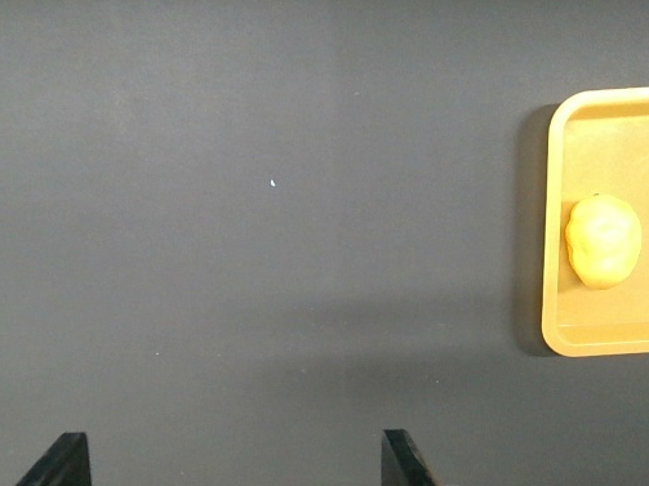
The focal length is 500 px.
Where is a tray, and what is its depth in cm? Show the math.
Position in the image: (613, 334)
Edge pixels: (609, 90), (609, 353)
Span in pixels = 353 - 90 = 263 px
Real span ≈ 26.1 cm
Distance from the camera = focal length · real span / span in pixels = 500 · 26.1 / 263 = 49.6 cm
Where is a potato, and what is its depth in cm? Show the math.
Position in the image: (603, 239)
Edge pixels: (603, 195), (603, 289)
Span in pixels = 289 - 195 = 94 px
Real span ≈ 8.9 cm
Distance from the camera = focal length · real span / span in pixels = 500 · 8.9 / 94 = 47.3 cm
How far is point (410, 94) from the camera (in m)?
0.494
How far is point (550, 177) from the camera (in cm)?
48.0
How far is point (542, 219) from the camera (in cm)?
51.6
